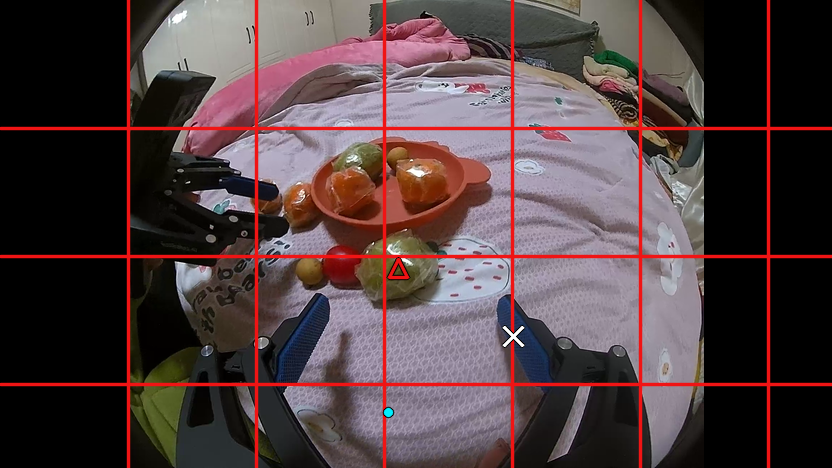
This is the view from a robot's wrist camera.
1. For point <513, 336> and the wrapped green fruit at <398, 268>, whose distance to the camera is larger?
wrapped green fruit at <398, 268>
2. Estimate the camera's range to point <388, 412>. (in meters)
0.095
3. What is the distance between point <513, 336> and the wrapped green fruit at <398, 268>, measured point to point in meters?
0.073
